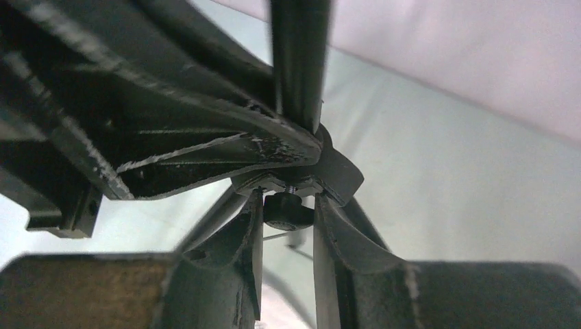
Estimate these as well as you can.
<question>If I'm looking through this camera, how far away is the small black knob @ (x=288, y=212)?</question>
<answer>135 millimeters.</answer>
